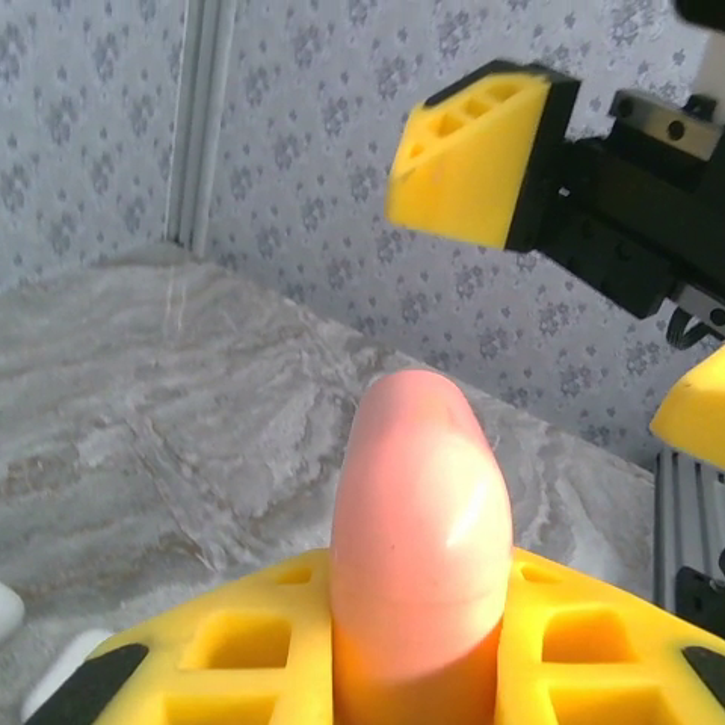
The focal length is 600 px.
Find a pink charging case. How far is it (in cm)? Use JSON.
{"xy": [419, 529], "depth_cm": 6.2}
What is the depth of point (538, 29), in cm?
62.4
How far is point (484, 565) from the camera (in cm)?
6.3
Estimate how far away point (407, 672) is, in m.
0.063
